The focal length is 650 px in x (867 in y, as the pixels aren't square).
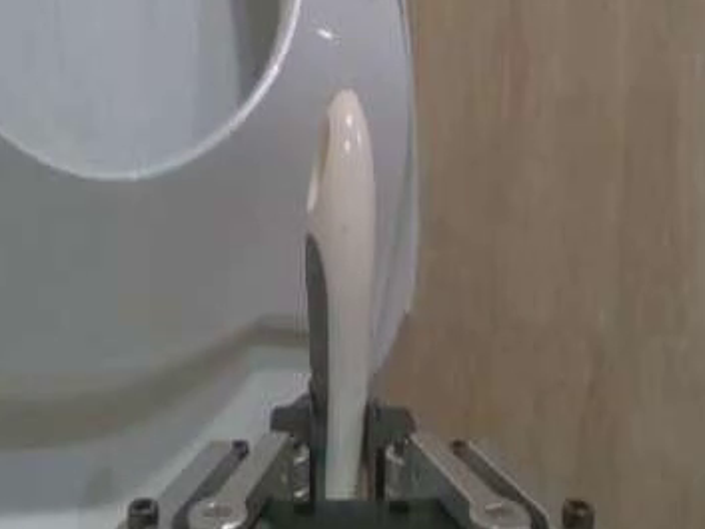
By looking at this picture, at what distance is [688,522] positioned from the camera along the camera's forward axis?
53.5 cm

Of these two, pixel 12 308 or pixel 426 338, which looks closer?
pixel 12 308

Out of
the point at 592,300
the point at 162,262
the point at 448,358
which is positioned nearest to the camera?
the point at 162,262

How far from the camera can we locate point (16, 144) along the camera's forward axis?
0.229 m

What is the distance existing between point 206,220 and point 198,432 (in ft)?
0.282

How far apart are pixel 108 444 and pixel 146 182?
10.0 centimetres

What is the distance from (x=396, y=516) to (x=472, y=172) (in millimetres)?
595

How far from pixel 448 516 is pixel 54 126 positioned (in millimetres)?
252

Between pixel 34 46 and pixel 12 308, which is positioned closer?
pixel 12 308

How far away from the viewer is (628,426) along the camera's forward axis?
571 mm

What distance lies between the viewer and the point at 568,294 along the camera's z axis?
0.617 metres

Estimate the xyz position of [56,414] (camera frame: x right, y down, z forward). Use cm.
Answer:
(-13.0, 4.9, 28.0)

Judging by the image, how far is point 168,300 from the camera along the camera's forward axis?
0.287 m

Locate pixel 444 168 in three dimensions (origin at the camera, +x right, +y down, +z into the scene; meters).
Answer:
(0.101, -0.081, 0.732)

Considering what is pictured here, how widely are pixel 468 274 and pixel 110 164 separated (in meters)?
0.451

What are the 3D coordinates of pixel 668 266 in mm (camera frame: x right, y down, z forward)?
(263, 1, 558)

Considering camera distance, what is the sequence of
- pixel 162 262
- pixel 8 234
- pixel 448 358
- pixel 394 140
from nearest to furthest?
pixel 8 234 < pixel 162 262 < pixel 394 140 < pixel 448 358

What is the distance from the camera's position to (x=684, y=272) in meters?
0.549

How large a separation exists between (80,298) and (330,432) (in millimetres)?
138

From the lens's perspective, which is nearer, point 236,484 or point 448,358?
point 236,484

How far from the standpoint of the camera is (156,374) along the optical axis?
0.300m

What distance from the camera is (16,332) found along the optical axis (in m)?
0.247

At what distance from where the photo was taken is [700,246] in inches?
21.35
